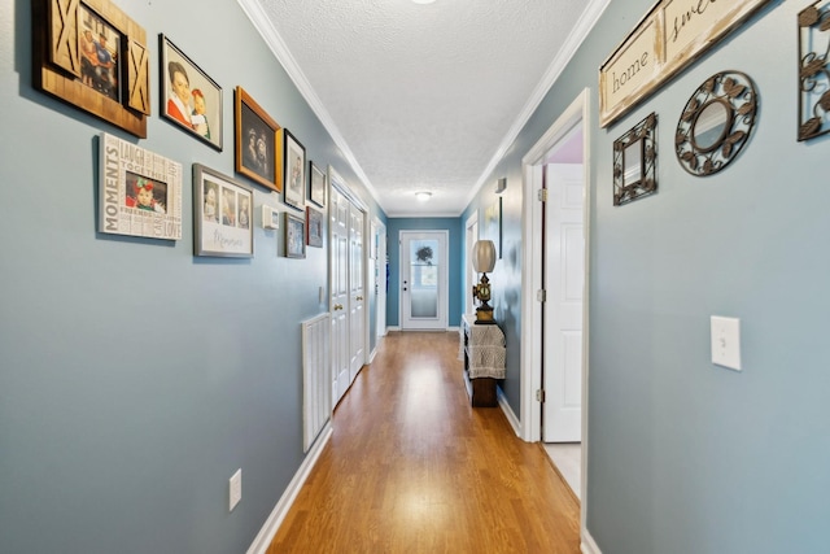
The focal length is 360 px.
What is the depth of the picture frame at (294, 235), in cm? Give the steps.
Opposite edges: (294, 214), (295, 258)
Physical size ≈ 24.1 cm
Size in the image = √((295 - 294)² + (258 - 214)²) = 44 px
Distance = focal length × physical size / size in the image = 360 × 24.1 / 44 = 197.2 cm
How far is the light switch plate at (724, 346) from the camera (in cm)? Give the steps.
Opposite edges: (726, 316), (727, 368)
Physical size ≈ 12.3 cm
Size in the image = √((727 - 726)² + (368 - 316)²) = 52 px
Distance = focal length × physical size / size in the image = 360 × 12.3 / 52 = 85.2 cm
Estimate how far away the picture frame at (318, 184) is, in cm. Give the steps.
Opposite edges: (316, 163), (316, 205)
Physical size ≈ 27.7 cm
Size in the image = 205 - 163 = 42 px
Distance = focal length × physical size / size in the image = 360 × 27.7 / 42 = 237.4 cm
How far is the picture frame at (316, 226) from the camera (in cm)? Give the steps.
Opposite edges: (315, 207), (315, 247)
Physical size ≈ 26.1 cm
Size in the image = 247 - 207 = 40 px
Distance = focal length × physical size / size in the image = 360 × 26.1 / 40 = 234.9 cm
